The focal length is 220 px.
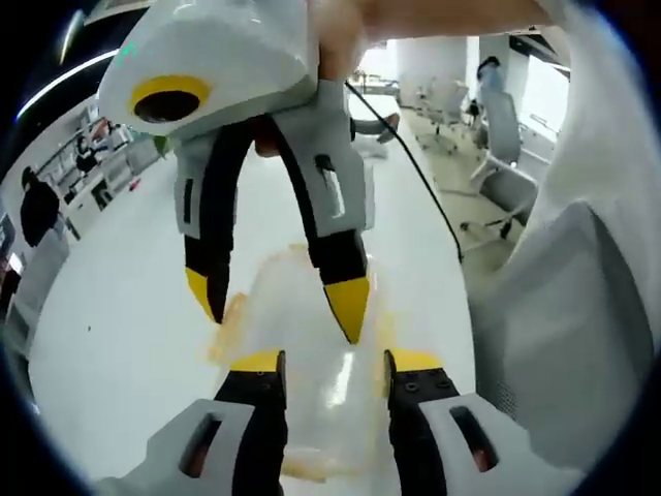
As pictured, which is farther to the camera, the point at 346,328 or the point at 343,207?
the point at 346,328

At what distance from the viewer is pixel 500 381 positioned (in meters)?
0.144

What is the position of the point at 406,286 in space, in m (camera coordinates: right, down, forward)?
(0.081, 0.044, 0.243)

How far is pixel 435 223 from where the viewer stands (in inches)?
12.44

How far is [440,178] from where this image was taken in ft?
5.941

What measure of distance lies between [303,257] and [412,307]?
5.83 inches

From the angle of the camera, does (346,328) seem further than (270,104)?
Yes

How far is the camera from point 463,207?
150.4 centimetres

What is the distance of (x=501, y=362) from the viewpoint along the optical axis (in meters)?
0.155

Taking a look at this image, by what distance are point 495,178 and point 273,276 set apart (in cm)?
114.8

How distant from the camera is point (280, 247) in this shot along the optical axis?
296mm

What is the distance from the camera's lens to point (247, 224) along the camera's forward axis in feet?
1.099

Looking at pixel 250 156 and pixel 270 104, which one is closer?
pixel 270 104

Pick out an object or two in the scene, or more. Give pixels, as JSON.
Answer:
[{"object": "white worktop", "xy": [124, 310]}, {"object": "clear plastic container", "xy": [310, 341]}]

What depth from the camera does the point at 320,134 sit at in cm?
7.9

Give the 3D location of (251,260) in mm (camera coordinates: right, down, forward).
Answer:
(-115, 16, 282)

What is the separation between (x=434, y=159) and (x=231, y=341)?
2469mm

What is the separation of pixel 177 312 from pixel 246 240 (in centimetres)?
14.9
